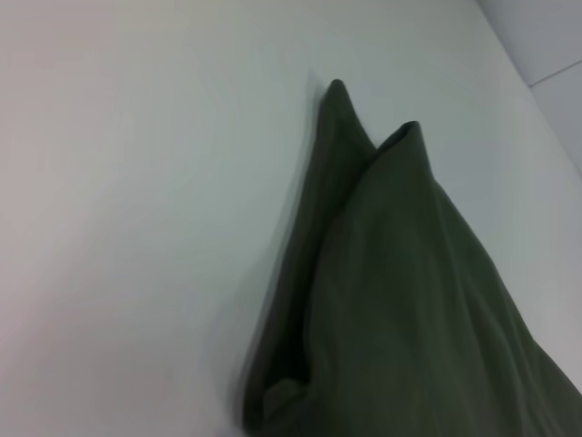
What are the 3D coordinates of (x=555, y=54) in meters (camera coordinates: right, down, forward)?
(0.413, -0.256, 0.905)

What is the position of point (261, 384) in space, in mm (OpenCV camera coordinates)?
(-11, 59, 201)

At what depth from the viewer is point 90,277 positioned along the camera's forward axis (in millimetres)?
164

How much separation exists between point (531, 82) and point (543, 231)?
38.5 centimetres

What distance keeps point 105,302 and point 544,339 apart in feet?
1.43

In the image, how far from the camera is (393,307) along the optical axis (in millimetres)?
238

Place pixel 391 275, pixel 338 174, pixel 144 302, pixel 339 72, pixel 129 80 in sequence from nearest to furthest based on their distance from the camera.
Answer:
pixel 144 302 → pixel 129 80 → pixel 391 275 → pixel 338 174 → pixel 339 72

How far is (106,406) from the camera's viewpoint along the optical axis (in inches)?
6.03

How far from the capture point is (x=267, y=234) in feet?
0.78

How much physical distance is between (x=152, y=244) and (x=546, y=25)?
34.17 inches

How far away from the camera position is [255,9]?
30.4 centimetres

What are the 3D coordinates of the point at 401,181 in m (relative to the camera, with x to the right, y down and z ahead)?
(0.057, -0.019, 0.293)

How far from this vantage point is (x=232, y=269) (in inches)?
8.38

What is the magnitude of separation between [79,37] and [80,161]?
0.05 metres

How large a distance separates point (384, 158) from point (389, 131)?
0.10 meters

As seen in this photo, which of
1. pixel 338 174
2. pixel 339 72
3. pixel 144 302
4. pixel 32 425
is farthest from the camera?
pixel 339 72

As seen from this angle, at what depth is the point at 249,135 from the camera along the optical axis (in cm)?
25.5

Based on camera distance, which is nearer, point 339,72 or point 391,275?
point 391,275

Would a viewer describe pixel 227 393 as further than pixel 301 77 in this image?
No

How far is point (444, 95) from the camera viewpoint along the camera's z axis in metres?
0.54

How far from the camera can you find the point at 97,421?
0.15m

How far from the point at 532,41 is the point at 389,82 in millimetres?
584

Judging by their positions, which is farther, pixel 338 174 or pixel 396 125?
pixel 396 125
